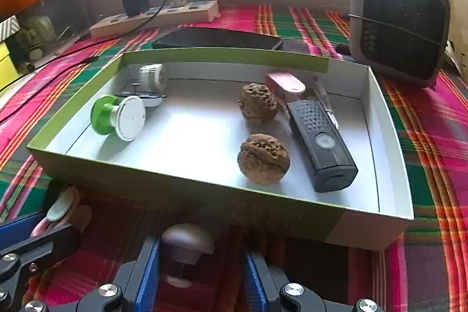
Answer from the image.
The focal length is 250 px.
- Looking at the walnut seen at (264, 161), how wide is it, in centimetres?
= 2.9
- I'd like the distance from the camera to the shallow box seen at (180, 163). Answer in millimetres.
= 173
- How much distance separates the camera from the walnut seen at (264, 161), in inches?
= 5.3
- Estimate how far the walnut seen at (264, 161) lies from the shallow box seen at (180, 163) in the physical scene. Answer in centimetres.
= 6.2
